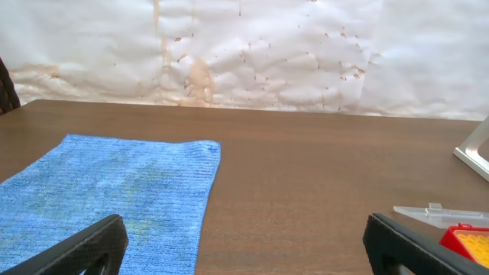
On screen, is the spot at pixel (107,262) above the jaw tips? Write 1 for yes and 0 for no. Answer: 0
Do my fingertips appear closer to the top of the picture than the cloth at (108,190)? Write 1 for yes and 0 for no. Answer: 0
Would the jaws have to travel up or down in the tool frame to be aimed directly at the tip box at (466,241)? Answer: down
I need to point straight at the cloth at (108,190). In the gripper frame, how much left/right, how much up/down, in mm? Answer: left 201, down 150
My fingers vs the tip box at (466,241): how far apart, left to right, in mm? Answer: right 212
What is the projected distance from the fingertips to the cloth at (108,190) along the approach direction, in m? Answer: 0.20
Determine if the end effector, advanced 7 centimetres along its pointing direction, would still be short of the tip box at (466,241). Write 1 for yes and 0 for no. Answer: 1
